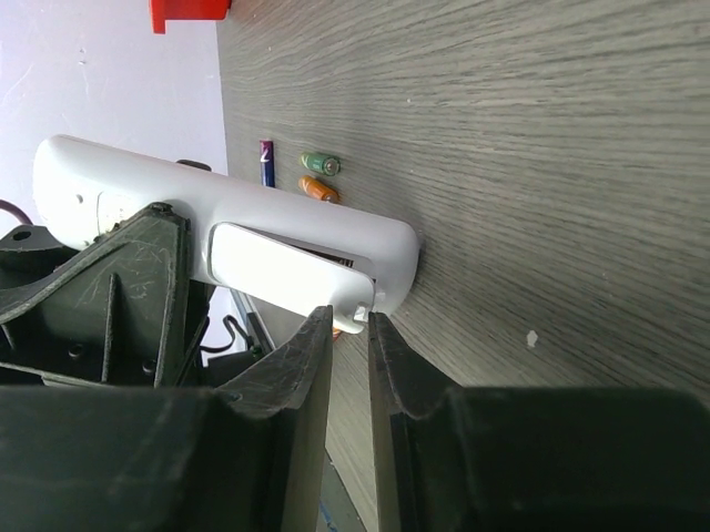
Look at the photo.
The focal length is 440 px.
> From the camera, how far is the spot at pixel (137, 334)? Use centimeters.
Somewhere near 17.2 cm.
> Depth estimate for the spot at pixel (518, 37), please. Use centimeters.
It's 10.9 cm away.
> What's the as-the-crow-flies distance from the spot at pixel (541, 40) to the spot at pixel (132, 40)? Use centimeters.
It's about 63.2 cm.
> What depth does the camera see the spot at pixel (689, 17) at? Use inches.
Approximately 2.9 in.
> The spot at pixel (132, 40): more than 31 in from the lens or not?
no
